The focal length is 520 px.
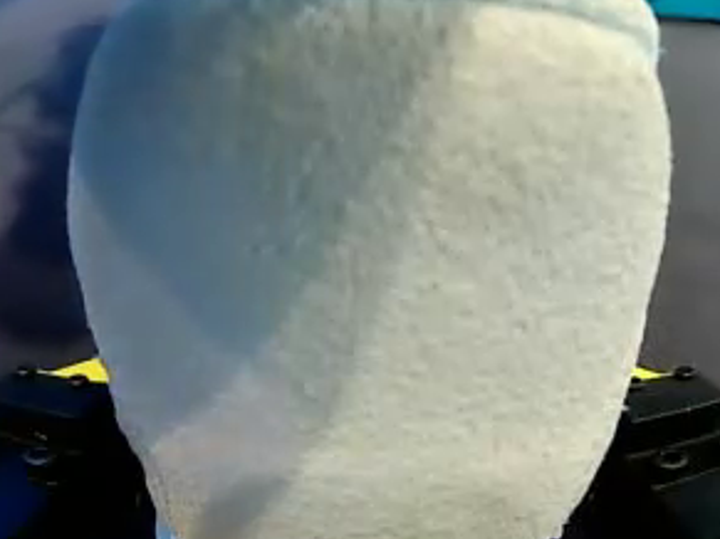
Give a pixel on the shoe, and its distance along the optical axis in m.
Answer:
(362, 265), 0.049 m

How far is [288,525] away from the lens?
0.060 metres

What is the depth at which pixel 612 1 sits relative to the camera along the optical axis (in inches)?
1.70

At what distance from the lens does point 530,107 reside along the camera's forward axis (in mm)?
44

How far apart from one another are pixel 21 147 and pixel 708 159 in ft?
1.119

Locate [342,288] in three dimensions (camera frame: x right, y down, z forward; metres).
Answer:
(-0.002, 0.002, 0.050)

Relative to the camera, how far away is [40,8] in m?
0.361

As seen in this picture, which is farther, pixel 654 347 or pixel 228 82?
pixel 654 347

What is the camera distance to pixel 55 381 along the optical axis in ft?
0.249

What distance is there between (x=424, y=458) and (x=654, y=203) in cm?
3.8

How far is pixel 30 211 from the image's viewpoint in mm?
185

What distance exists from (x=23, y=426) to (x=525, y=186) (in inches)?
3.04

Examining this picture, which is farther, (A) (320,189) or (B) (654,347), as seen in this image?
(B) (654,347)

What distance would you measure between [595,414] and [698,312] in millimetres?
126

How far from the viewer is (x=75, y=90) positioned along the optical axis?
0.254 m

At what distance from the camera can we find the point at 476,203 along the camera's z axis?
48 millimetres

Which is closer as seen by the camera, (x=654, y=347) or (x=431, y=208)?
(x=431, y=208)

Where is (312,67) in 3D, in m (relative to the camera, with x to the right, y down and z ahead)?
(-0.004, -0.018, 0.043)
